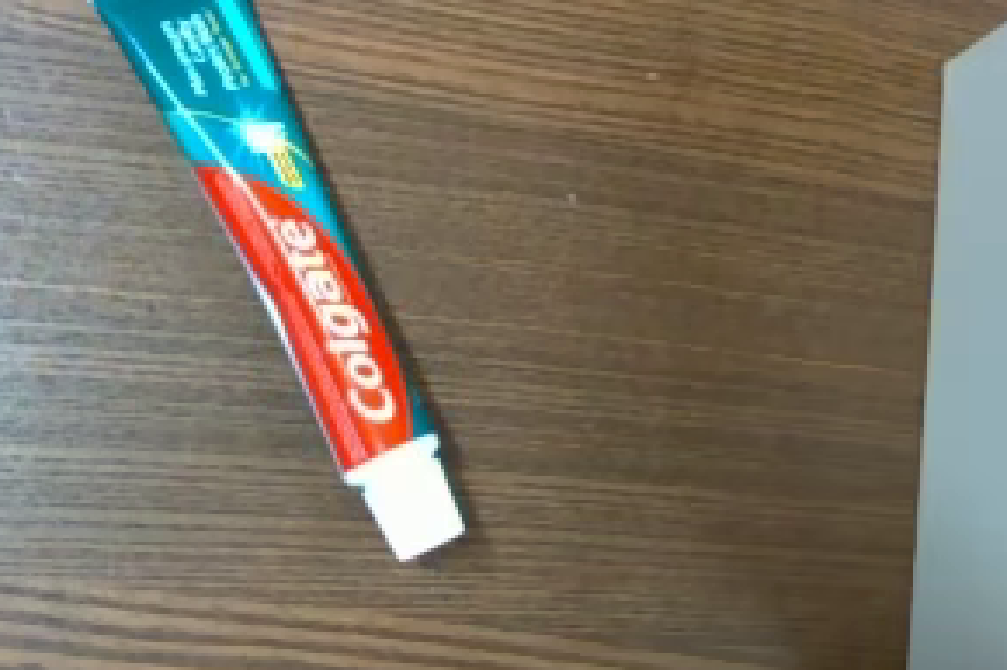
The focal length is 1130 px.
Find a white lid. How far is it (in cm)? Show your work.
Location: (408, 477)
Opposite edges: (389, 451), (437, 548)
Apparent size = sqrt((437 - 389)^2 + (548 - 451)^2) = 108 px
Real size ≈ 2.3 cm
Depth = focal length * real size / apparent size = 1130 * 2.3 / 108 = 24.1 cm
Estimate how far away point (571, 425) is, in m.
0.267
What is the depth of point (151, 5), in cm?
24.4
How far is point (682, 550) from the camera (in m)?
0.269
